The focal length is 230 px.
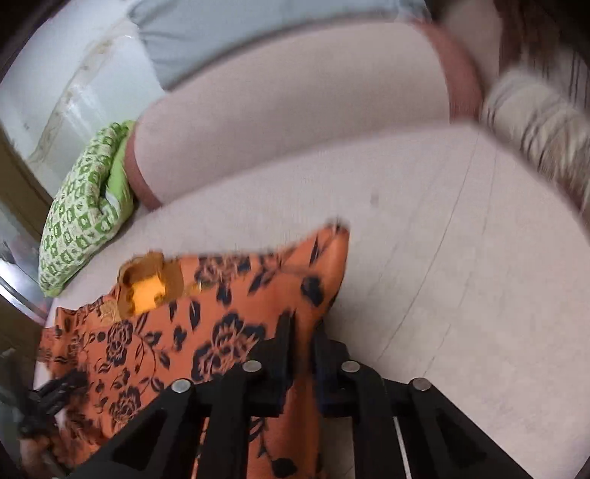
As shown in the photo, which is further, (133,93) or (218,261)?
(133,93)

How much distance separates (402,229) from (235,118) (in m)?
0.31

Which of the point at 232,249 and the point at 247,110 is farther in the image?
the point at 247,110

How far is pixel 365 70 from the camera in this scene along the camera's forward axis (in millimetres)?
269

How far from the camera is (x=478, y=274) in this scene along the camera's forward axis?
0.442 feet

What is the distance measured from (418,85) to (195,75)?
0.42 metres

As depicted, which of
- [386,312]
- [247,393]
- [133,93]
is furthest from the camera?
[133,93]

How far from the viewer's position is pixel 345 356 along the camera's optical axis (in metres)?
0.08

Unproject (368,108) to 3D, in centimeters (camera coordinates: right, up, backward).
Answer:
(11.0, 20.2, -29.9)

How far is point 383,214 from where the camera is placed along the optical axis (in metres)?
0.21

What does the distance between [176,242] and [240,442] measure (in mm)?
315

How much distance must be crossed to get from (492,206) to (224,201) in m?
0.34

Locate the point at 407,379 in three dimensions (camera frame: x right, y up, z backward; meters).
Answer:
(0.071, -0.086, -0.112)

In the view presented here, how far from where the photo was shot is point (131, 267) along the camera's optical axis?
0.25m

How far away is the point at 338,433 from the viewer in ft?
0.34

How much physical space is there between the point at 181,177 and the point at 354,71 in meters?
0.36

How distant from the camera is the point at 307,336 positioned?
10.2 cm

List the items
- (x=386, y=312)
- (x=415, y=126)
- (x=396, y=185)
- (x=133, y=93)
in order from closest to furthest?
1. (x=386, y=312)
2. (x=396, y=185)
3. (x=415, y=126)
4. (x=133, y=93)

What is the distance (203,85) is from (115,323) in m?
0.41

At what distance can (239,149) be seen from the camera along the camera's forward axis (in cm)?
36.5

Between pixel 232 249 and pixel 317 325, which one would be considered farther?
pixel 232 249

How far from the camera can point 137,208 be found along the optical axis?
0.48m

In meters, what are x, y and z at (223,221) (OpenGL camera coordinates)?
(-0.094, 0.024, -0.294)
